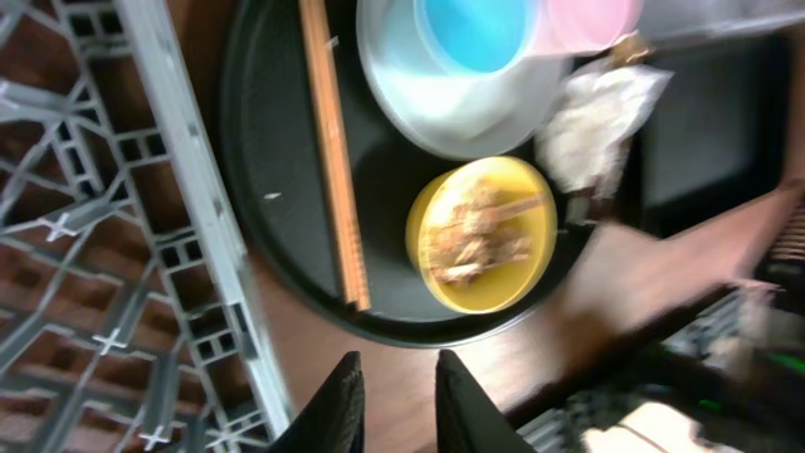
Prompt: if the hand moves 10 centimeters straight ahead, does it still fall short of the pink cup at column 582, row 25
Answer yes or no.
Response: yes

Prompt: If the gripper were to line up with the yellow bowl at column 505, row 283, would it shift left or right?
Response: right

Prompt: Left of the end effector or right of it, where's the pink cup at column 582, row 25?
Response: right

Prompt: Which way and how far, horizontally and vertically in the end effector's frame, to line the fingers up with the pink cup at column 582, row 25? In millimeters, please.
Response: 121 millimeters right and 74 millimeters up

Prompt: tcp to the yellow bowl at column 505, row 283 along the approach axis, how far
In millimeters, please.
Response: 220 millimeters

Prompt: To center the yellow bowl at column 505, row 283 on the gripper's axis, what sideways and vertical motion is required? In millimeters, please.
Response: 86 millimeters right and 123 millimeters down

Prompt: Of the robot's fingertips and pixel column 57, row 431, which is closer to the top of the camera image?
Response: the robot's fingertips

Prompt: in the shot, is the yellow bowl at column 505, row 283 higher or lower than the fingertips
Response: higher

